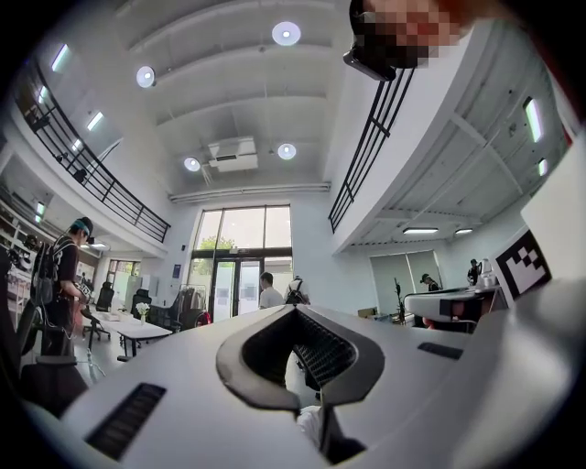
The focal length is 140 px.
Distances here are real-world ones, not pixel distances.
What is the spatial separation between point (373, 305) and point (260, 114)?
21.616 ft

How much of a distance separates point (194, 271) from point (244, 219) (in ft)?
8.11

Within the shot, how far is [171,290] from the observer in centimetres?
338.4

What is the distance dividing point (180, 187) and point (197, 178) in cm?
81.4

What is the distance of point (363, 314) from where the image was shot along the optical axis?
327.9 centimetres

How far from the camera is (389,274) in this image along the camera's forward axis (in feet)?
12.59

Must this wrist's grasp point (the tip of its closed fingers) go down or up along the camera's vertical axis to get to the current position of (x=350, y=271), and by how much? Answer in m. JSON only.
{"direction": "down", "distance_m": 0.979}

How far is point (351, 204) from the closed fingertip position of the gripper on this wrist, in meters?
3.15

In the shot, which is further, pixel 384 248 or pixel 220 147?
pixel 384 248

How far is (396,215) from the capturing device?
234.7 centimetres

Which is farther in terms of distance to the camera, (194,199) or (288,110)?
(194,199)

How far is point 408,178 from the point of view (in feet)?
5.73

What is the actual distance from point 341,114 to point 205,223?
5.52 m

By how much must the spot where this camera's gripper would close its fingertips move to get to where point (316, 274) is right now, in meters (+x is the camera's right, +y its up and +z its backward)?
(0.668, -1.015, -3.733)

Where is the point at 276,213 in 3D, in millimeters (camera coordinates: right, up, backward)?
(-597, 833, -4922)

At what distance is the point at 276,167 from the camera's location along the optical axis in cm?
508.4

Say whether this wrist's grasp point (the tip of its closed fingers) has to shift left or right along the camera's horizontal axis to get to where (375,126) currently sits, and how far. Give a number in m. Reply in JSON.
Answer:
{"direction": "right", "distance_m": 1.353}

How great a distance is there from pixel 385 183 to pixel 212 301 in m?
4.97

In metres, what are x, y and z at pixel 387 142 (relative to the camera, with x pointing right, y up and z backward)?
(1.343, 1.338, -1.503)

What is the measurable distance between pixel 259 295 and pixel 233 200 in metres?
3.43

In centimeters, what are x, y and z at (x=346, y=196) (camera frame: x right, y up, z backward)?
(135.1, 101.7, -326.7)

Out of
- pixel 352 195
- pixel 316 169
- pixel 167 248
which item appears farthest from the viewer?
pixel 316 169

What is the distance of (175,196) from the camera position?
4.30m

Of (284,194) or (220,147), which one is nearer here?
(220,147)

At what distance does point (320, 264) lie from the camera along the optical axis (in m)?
3.97

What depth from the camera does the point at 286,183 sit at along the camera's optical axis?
494.6cm

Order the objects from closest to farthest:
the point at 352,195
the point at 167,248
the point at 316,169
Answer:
the point at 352,195 → the point at 167,248 → the point at 316,169
